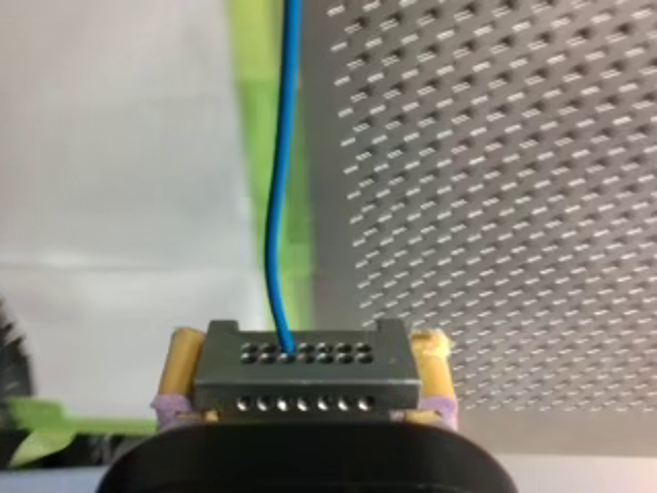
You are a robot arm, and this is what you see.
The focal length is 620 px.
Estimate the distance between the camera and the surface at (606, 89).
[A] 36.2 cm [B] 25.4 cm [C] 12.6 cm [D] 17.9 cm
[A]
Estimate how far from the lens the surface at (421, 70) is.
[A] 59.0 cm [B] 36.8 cm [C] 22.9 cm
[B]
Which is further off, the surface at (518, 362) or the surface at (173, 118)?
[A] the surface at (173, 118) [B] the surface at (518, 362)
[B]
ok so the surface at (5, 212) and the surface at (384, 97), which one is further away from the camera in this shot
[A] the surface at (384, 97) [B] the surface at (5, 212)
[B]
